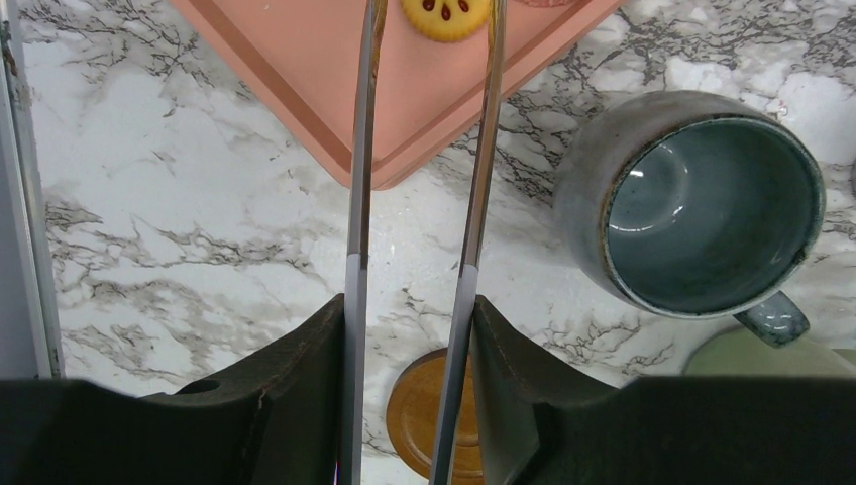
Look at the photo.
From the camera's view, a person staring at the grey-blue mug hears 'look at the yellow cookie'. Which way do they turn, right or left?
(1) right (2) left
2
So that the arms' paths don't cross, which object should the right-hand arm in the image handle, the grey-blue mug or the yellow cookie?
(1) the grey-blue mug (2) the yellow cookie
1
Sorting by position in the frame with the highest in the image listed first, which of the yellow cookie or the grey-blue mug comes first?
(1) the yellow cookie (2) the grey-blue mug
1
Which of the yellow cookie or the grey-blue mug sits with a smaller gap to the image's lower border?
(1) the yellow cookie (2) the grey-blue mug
2
